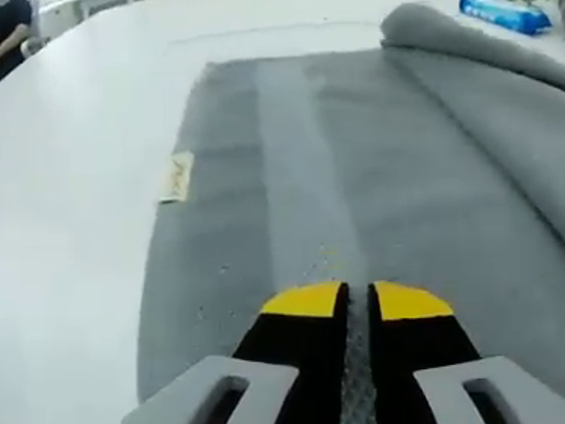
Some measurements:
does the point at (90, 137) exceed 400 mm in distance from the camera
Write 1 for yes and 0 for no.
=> 0
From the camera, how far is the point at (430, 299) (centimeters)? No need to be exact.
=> About 9 cm.
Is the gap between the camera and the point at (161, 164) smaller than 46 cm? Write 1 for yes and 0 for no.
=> 1
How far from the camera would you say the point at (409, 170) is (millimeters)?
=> About 160 mm.
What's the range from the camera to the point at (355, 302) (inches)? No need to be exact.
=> About 5 in.
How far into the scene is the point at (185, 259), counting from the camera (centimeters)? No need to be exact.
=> About 14 cm.
